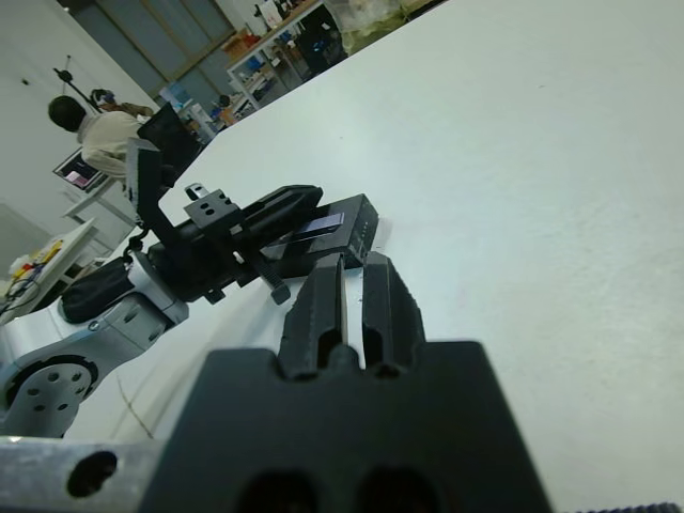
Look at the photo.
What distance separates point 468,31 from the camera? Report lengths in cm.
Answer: 40.7cm
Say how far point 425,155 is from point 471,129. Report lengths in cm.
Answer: 4.2cm
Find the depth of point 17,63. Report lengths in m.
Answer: 2.642m
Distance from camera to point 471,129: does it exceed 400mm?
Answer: nope
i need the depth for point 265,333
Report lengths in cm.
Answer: 25.2cm
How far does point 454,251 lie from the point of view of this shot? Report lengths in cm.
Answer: 19.9cm
